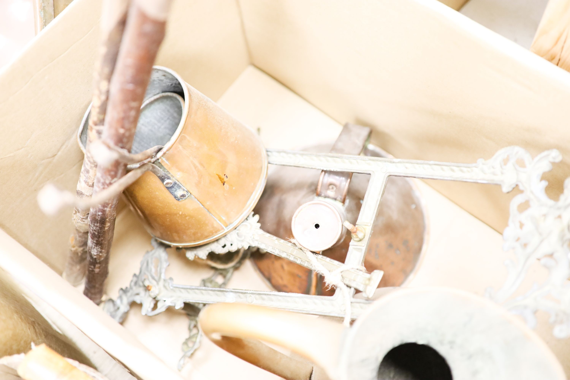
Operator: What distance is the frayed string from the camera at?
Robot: 48.6 cm or so.
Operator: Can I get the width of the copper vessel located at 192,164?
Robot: The copper vessel located at 192,164: about 12.0 cm.
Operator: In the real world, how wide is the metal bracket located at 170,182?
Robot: Looks like 1.1 cm.
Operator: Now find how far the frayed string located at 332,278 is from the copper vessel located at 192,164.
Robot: Around 14.2 cm.
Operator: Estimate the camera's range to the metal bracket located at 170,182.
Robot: The depth is 47.2 cm.
